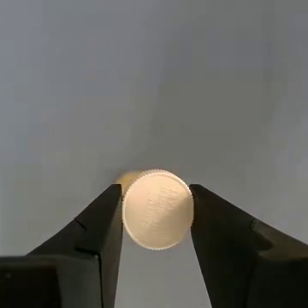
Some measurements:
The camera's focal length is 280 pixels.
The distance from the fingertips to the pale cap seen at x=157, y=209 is 0.6 in.
